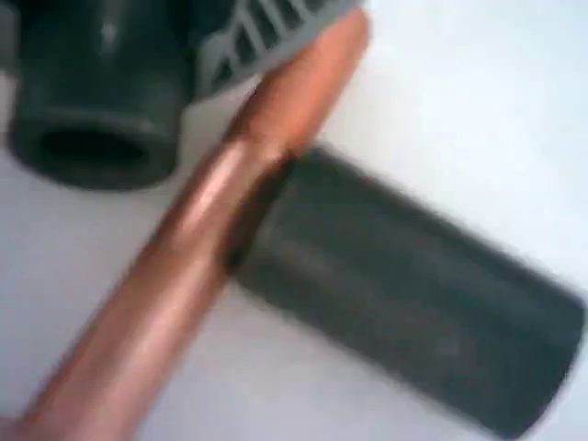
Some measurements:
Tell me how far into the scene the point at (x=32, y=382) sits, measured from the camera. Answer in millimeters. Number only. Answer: 176
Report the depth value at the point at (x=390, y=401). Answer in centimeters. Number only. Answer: 18.1
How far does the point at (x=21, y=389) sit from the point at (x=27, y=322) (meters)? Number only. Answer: 0.035
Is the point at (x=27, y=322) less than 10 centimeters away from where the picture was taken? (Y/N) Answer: N
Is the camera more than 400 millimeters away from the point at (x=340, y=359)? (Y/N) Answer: N
